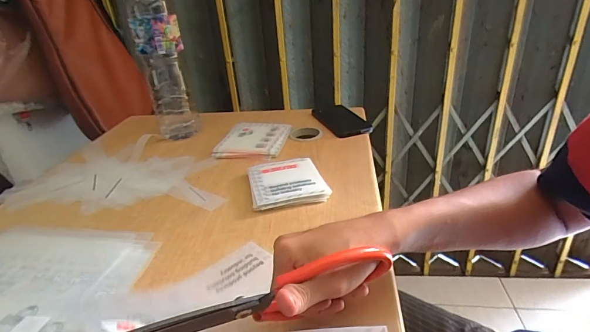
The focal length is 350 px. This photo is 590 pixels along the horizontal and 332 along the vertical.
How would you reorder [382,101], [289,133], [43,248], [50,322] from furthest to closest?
1. [382,101]
2. [289,133]
3. [43,248]
4. [50,322]

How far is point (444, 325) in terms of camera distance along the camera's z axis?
53.5cm

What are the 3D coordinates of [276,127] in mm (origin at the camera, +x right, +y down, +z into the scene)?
(-36, -76, 693)

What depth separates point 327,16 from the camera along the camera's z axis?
1126 millimetres

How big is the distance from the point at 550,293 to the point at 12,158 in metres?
1.636

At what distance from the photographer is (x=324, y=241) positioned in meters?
0.276

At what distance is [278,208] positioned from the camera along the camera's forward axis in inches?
18.68

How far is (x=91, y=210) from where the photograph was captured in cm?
51.5

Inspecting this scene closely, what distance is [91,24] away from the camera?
84.3 centimetres

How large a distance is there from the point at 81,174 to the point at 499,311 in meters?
1.292

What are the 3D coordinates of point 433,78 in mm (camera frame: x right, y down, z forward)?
(421, -266, 1069)

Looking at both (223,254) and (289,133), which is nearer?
(223,254)

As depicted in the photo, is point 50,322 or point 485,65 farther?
point 485,65

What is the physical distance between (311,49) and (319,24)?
0.086 m

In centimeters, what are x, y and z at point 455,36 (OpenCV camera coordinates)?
(44.3, -35.6, 97.0)

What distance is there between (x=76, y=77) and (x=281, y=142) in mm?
546

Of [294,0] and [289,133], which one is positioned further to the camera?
[294,0]

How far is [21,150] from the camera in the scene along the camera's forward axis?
87.0cm

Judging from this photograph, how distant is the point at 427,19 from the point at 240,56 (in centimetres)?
55.0

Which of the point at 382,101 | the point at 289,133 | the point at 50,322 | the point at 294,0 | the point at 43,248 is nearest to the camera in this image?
the point at 50,322

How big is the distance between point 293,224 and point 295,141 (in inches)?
9.80

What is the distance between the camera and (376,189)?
0.502m

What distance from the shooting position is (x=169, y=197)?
52.8cm
